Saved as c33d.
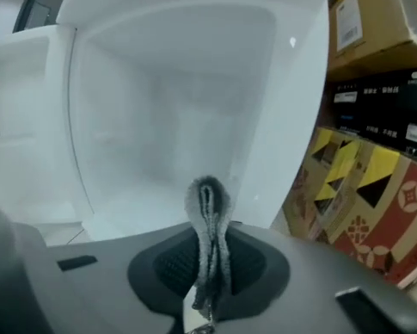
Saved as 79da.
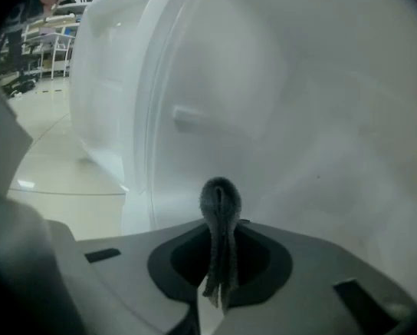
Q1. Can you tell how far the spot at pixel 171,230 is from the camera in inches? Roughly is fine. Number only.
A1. 3

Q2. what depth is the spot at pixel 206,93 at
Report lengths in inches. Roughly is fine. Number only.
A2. 5

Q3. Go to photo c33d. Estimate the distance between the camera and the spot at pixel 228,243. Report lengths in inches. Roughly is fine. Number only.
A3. 3

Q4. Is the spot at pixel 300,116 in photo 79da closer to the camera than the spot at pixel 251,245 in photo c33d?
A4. No

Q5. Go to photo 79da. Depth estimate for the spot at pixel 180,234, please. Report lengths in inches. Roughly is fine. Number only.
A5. 3

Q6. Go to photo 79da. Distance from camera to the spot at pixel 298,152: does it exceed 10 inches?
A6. No

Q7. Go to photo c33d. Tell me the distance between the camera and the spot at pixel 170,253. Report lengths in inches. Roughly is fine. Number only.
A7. 3

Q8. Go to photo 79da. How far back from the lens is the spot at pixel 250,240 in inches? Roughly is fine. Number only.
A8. 3

